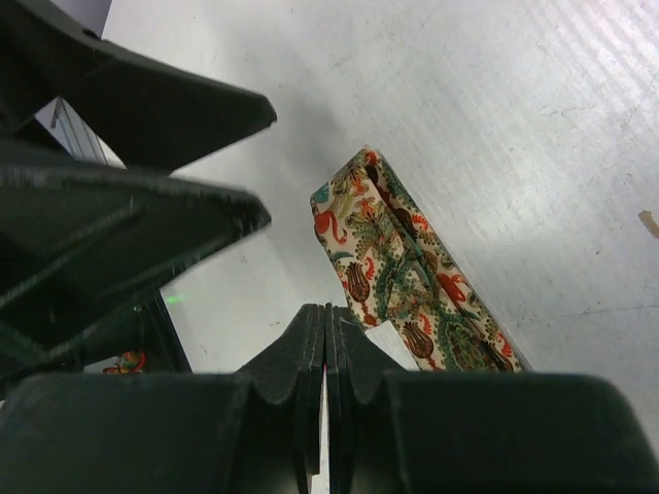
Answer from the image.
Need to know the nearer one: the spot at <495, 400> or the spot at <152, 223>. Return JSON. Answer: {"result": "spot at <495, 400>"}
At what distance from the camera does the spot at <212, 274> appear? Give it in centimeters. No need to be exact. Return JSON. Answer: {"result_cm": 32}
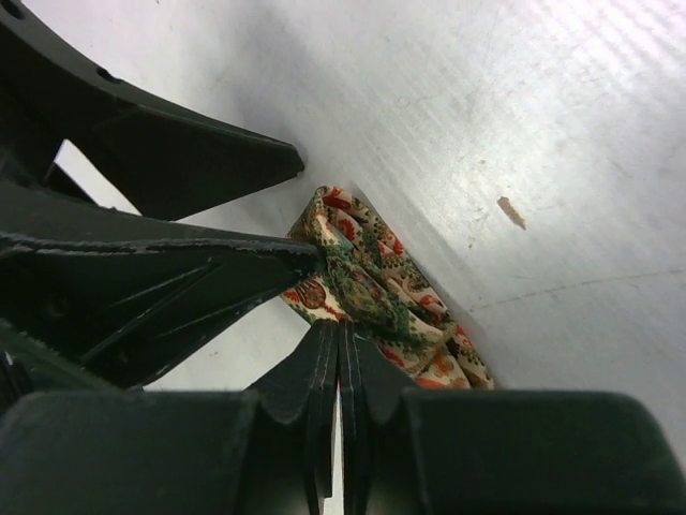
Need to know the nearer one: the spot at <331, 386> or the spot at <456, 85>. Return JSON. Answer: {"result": "spot at <331, 386>"}
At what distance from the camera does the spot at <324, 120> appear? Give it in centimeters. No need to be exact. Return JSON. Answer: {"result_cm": 18}
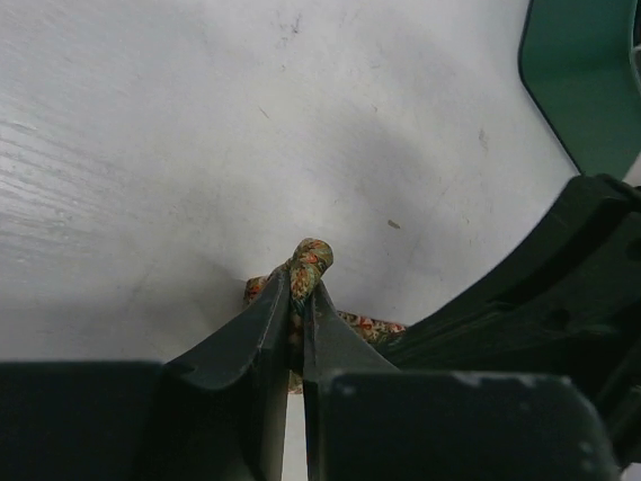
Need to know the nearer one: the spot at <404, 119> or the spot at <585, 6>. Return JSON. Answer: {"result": "spot at <404, 119>"}
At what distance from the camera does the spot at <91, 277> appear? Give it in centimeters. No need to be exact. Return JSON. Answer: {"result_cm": 16}
